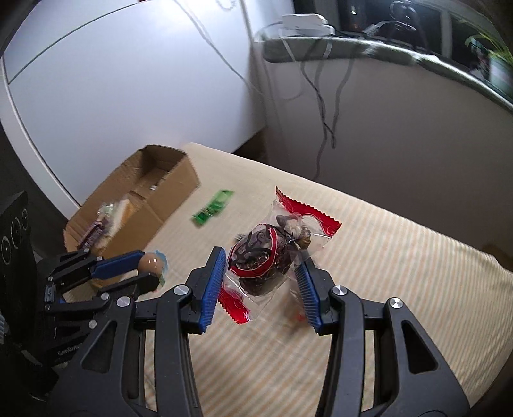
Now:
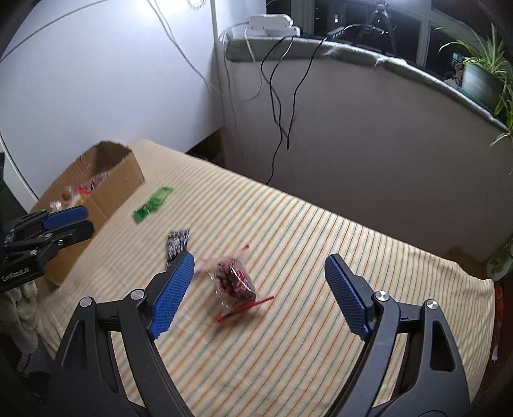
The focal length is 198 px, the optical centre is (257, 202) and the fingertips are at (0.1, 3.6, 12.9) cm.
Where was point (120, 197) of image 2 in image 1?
[175, 201]
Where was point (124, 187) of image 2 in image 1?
[179, 191]
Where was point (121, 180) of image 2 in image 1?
[176, 184]
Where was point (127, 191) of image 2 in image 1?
[182, 195]
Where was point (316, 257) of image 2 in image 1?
[381, 254]
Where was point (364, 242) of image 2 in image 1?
[419, 238]
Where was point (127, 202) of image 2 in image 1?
[183, 206]
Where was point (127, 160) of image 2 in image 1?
[183, 164]
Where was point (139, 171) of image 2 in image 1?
[195, 174]
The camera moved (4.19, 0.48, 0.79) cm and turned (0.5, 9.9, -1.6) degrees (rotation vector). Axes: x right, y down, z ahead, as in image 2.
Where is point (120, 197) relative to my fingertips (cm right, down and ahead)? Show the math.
Match in image 1: (175, 201)
Lens distortion: too large to triangulate
Depth by eye ≈ 25.9 cm
Right of the camera ≈ -21.8 cm
Down from the camera ≈ -0.9 cm
Offset = (right, down, depth) - fingertips = (-21.8, -0.9, 25.9) - (0.1, 3.6, 12.9) = (-21.9, -4.5, 13.0) cm
Between the fingers? no
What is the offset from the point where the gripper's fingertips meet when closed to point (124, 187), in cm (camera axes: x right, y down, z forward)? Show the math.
Match in image 1: (179, 191)
Lens distortion: too large to triangulate
Depth by eye ≈ 26.0 cm
Right of the camera ≈ -21.1 cm
Down from the camera ≈ -2.4 cm
Offset = (right, down, depth) - fingertips = (-21.1, -2.4, 26.0) - (0.1, 3.6, 12.9) = (-21.2, -6.0, 13.1) cm
Between the fingers? no
